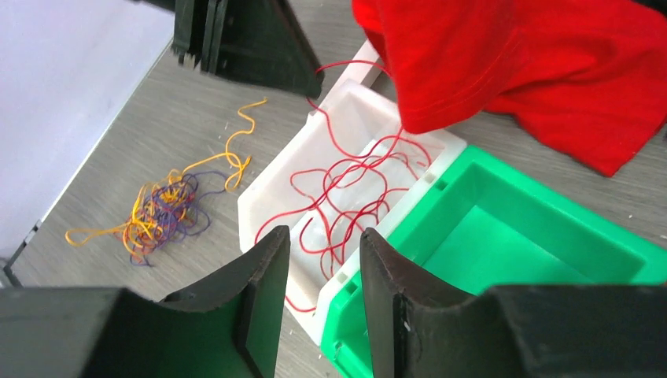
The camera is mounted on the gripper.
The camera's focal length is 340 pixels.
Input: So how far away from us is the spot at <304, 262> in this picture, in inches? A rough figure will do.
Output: 13 inches
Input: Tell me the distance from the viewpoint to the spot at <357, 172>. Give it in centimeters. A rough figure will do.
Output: 34 centimeters
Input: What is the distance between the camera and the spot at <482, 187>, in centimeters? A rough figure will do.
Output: 24 centimeters
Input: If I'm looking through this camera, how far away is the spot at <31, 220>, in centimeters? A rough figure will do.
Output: 59 centimeters
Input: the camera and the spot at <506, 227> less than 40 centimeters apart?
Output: yes
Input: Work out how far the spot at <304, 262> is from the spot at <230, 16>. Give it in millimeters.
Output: 212 millimeters
